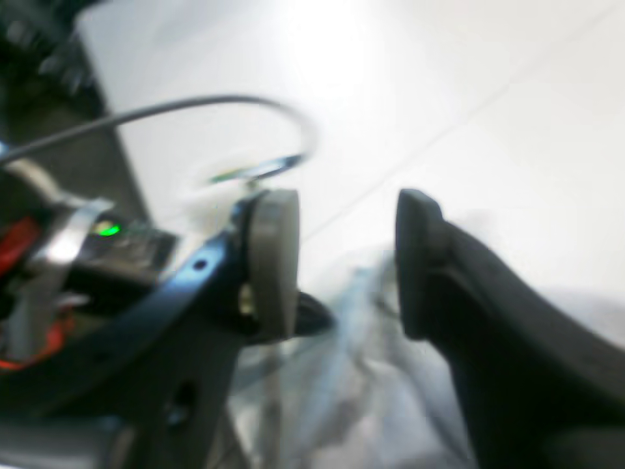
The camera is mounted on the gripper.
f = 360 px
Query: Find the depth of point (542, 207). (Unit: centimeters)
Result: approximately 23.4cm
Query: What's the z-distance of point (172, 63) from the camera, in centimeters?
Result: approximately 43.8cm
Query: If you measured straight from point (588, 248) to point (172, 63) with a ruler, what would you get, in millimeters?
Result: approximately 461mm
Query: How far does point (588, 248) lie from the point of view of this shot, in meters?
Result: approximately 0.216m
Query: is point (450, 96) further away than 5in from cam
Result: yep
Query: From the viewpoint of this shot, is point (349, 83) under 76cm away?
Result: yep
